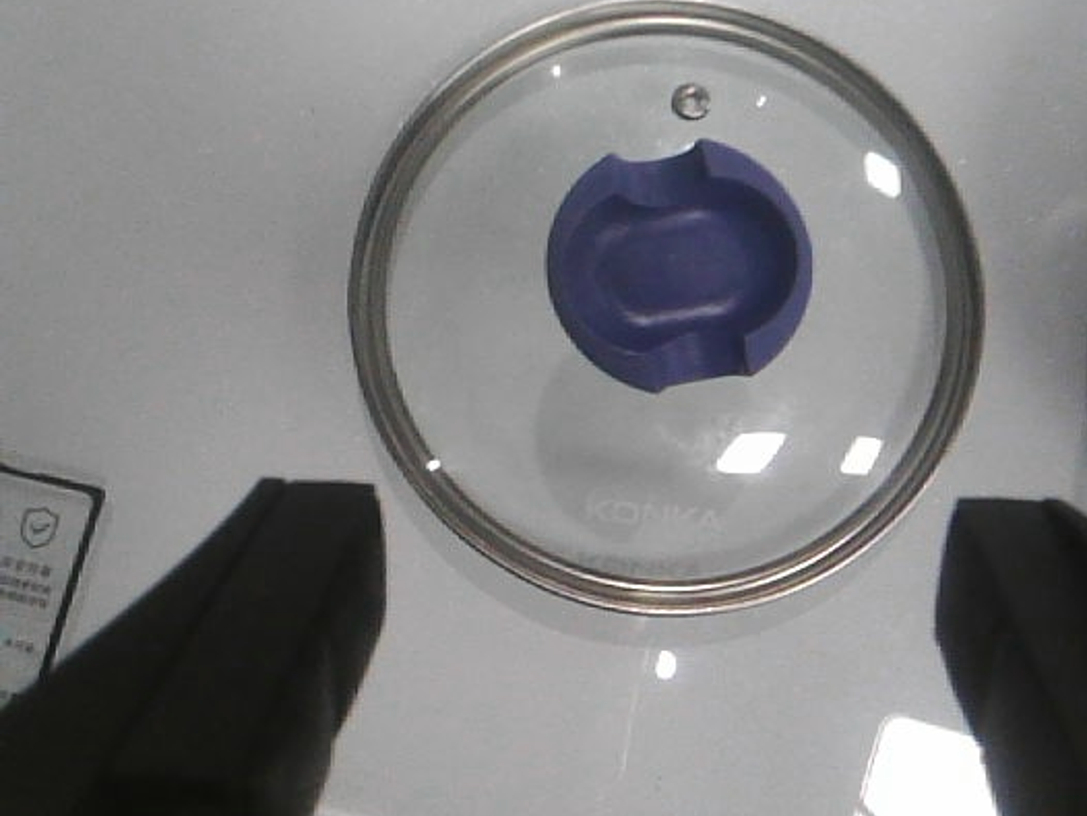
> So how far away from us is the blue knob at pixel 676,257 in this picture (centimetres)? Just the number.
23.4
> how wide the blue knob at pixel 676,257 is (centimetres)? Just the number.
5.9
